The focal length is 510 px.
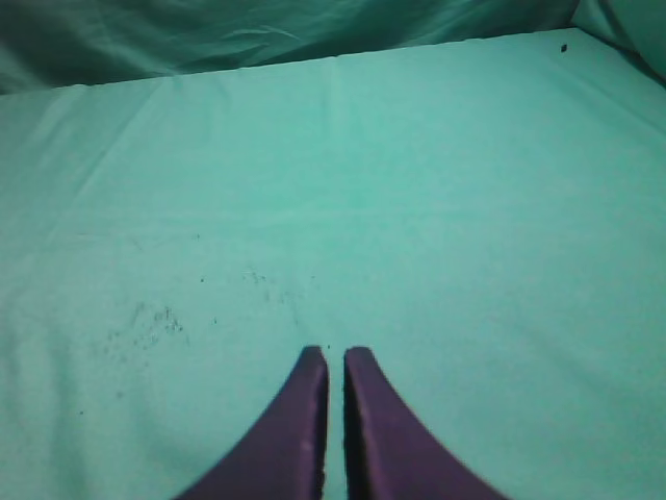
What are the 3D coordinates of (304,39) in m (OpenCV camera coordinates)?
(-0.042, -0.258, 0.689)

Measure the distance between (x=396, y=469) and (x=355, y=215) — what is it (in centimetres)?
33.2

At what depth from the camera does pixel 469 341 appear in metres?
0.290

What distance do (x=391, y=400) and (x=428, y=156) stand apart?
37.9 centimetres

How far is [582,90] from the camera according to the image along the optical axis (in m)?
0.499

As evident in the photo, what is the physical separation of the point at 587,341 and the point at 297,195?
0.806ft

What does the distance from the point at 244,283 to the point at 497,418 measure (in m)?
0.185

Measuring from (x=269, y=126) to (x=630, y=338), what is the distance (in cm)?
38.9

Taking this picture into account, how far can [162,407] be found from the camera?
0.286 metres

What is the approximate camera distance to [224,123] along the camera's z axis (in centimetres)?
56.5

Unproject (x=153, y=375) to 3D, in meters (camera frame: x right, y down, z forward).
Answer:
(-0.108, 0.085, 0.305)

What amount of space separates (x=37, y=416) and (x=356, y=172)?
0.946ft

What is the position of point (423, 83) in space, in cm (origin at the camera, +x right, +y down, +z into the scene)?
(9.7, -16.4, 56.8)

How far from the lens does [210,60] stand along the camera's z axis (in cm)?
73.5

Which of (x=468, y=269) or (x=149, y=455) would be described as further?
(x=468, y=269)

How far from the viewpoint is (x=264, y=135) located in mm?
527

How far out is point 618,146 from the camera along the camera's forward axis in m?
0.416

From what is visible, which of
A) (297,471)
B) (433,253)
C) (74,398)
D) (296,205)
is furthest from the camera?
(296,205)

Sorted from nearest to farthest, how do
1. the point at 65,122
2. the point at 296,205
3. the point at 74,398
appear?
the point at 74,398, the point at 296,205, the point at 65,122

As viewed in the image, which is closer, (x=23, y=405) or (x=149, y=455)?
(x=149, y=455)

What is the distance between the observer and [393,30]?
66.6cm

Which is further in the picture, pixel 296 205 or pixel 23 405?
pixel 296 205

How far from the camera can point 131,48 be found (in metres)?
0.738
